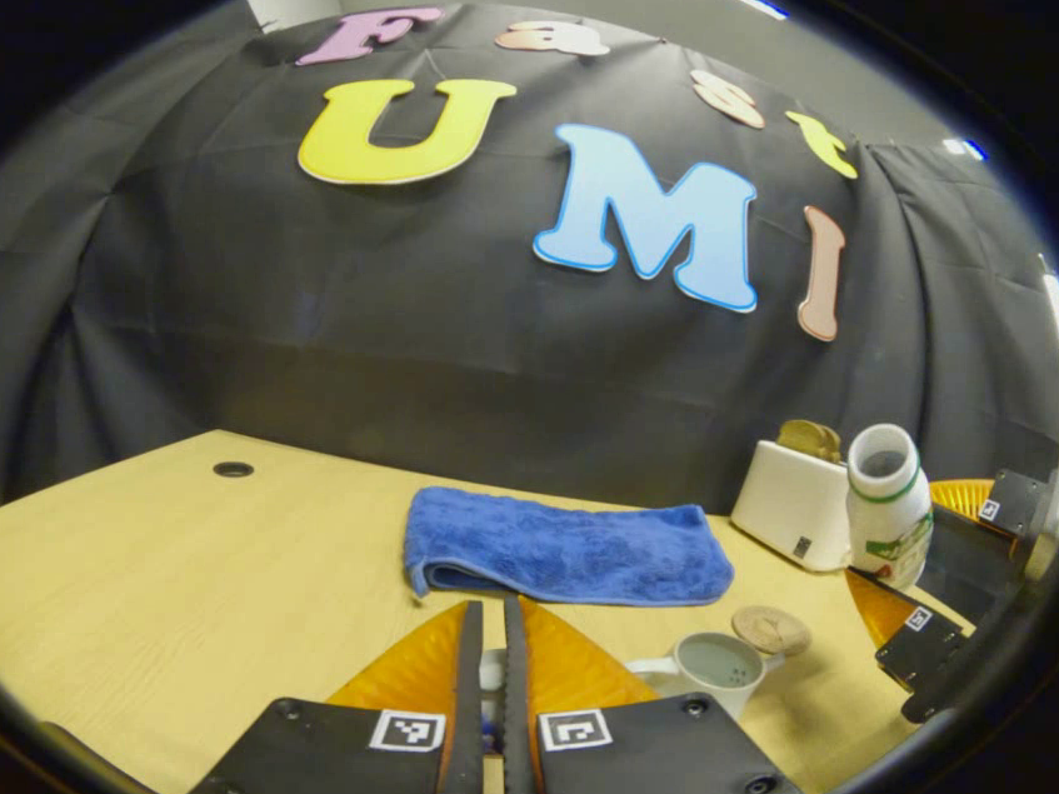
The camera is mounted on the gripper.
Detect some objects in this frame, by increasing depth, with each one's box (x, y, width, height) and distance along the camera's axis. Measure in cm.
1. white mug: [625, 633, 159, 86], 17.9 cm
2. round wooden lid: [731, 606, 80, 50], 28.3 cm
3. blue towel: [404, 488, 330, 118], 37.4 cm
4. blue letter M: [534, 124, 222, 189], 56.7 cm

